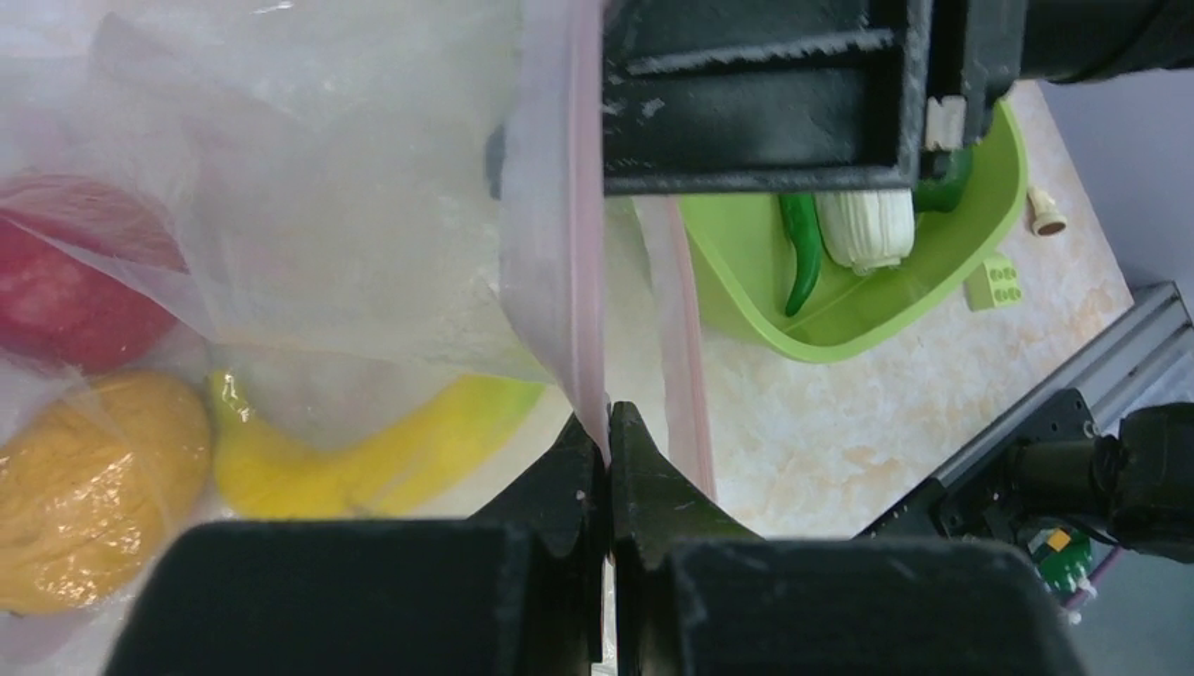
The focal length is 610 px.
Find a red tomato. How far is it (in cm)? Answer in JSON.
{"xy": [76, 320], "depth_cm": 24.1}
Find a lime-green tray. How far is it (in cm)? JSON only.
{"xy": [859, 309], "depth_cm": 37.9}
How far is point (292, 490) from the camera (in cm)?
27.4
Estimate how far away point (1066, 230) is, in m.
0.545
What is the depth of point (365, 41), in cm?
32.2
